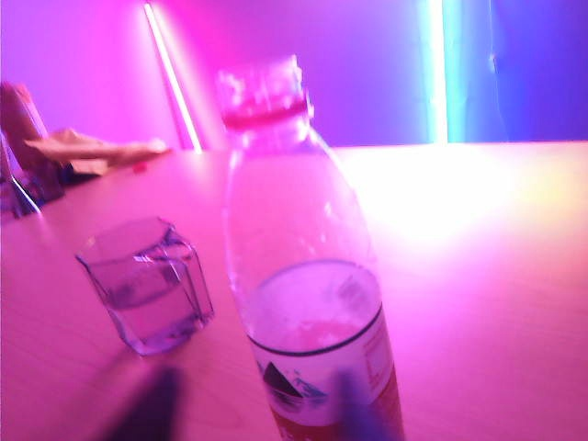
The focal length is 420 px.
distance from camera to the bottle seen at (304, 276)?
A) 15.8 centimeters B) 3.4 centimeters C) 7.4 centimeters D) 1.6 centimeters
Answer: A)
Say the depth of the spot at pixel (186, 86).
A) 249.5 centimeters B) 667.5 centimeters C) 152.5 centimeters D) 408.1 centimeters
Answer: A)
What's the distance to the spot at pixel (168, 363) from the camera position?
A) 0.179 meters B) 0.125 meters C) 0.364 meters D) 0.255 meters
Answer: C)
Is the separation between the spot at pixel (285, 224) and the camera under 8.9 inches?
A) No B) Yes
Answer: B)
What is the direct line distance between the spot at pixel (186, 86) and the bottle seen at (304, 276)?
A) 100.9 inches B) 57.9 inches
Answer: A)
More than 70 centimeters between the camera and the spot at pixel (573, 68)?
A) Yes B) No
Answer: A)
